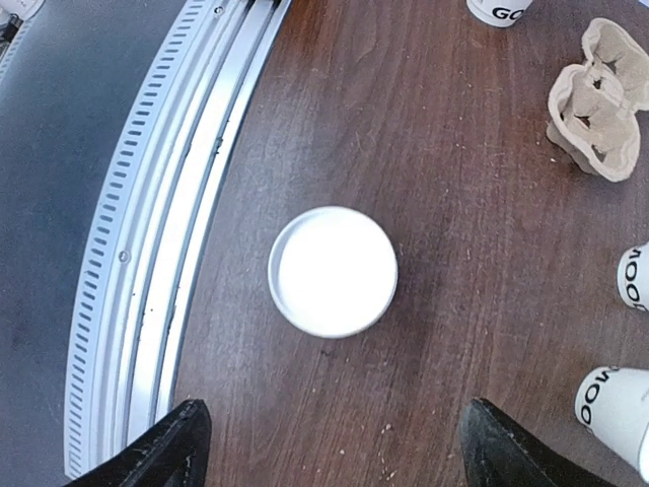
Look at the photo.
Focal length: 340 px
<question>Range to the cardboard cup carrier at pixel [598, 96]? In cm, please. A rough figure will do. Digits only.</question>
<answer>24</answer>
<question>Estimate how far from the lens the point at [347, 418] is. In cm, please. A rough figure will do. Digits only.</question>
<answer>25</answer>
<question>I'd like the distance from the camera to the point at [452, 246]. In cm, please. A rough figure will do. Digits only.</question>
<answer>27</answer>
<question>What depth would a depth sensor at the camera report for the point at [276, 92]? In cm, please. A rough figure will do. Digits only.</question>
<answer>29</answer>
<question>camera to the point at [172, 448] distance pls
In cm, please. A rough figure will do. Digits only.</question>
<answer>7</answer>
